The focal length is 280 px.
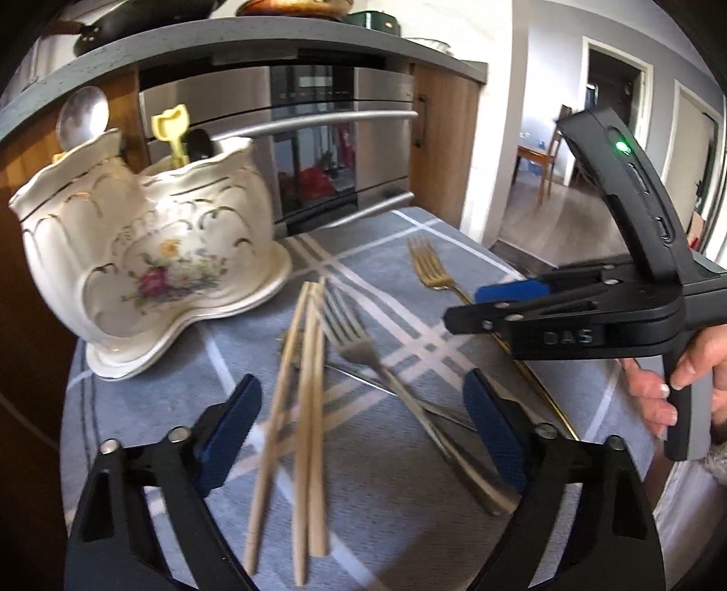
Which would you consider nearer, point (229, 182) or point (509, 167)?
point (229, 182)

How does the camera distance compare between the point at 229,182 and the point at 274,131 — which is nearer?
the point at 229,182

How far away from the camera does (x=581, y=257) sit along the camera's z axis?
1.296 m

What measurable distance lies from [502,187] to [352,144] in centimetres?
82.4

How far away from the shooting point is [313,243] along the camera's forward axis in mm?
272

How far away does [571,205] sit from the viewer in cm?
200.8

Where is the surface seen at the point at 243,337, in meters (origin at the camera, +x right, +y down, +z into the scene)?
(-0.085, 0.026, 0.183)

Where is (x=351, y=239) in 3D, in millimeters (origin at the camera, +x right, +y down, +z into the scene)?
(-12, -62, 281)

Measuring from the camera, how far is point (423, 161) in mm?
723

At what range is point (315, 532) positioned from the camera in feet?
0.306

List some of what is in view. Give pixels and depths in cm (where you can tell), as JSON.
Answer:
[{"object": "gold fork", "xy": [432, 268], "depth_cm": 24.3}, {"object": "silver fork", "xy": [364, 359], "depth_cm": 17.3}, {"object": "cream floral ceramic holder", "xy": [150, 255], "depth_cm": 12.0}, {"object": "spoon", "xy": [84, 118]}, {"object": "yellow utensil", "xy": [171, 132], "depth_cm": 12.9}]

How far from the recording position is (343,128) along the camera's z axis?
479 millimetres

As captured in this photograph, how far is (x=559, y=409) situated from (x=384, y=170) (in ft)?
2.070

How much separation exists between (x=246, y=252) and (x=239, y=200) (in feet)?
0.105

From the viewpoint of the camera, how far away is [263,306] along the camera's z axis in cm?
20.6

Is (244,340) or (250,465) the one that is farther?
(244,340)

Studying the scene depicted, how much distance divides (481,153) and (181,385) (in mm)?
1135

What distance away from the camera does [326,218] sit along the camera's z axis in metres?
0.574
